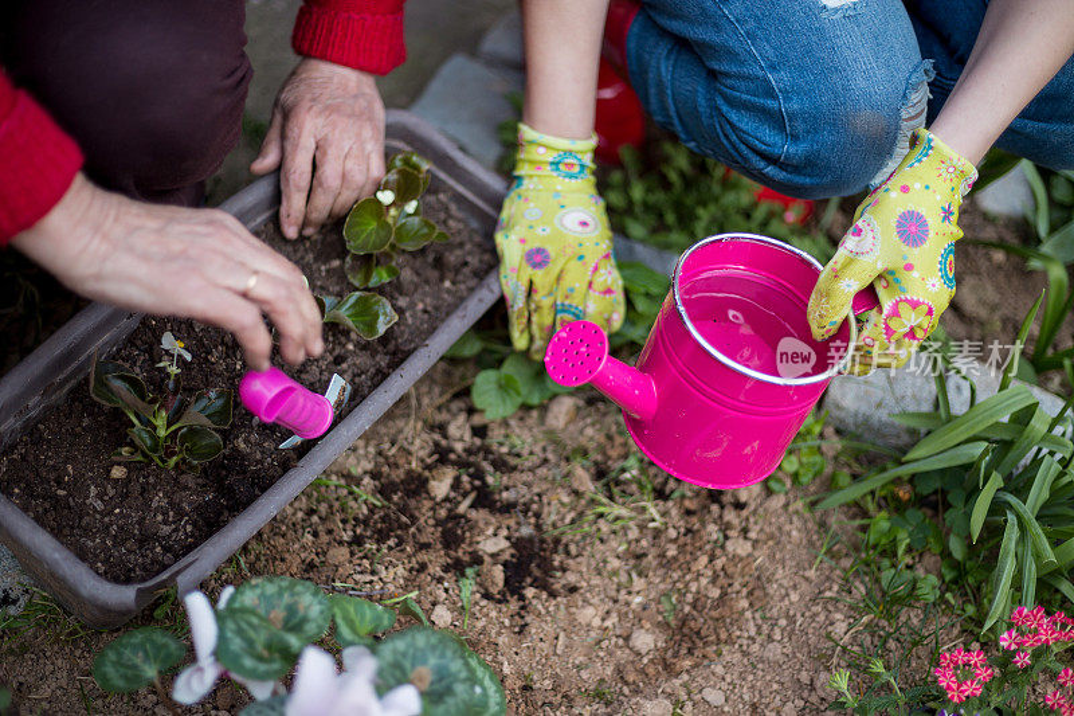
Between the spot at pixel column 309, row 40 and the pink watering can, the nearer to the camera turns out to be the pink watering can.
Measured from the camera, the closer of the yellow floral gardening glove @ column 897, row 255 and the spot at pixel column 850, row 422 is the yellow floral gardening glove @ column 897, row 255.
Seen from the camera, of the pink plastic trowel and the spot at pixel column 717, row 511 the further one is the spot at pixel column 717, row 511.
Judging by eye, the spot at pixel column 410, row 558 is 0.92 m from the camera.
